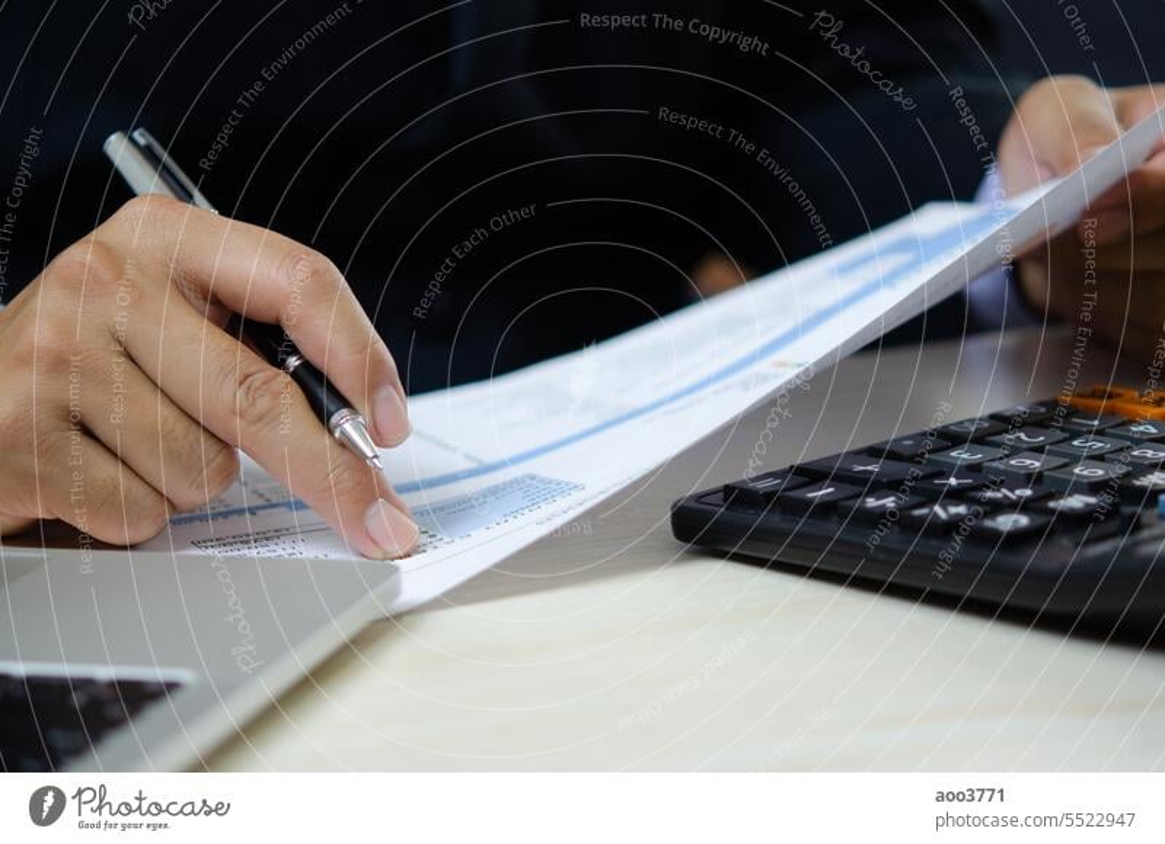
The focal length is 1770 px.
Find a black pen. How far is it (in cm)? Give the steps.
Pixel: (262, 335)
Opposite edges: (120, 131), (382, 470)
Size in pixels = √((382 − 120)² + (470 − 131)²) = 428 px
Physical size ≈ 12.5 cm
Depth = focal length × physical size / size in pixels = 1770 × 12.5 / 428 = 51.7 cm
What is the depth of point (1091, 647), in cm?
40.2
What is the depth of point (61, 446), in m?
0.509
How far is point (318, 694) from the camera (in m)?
0.397
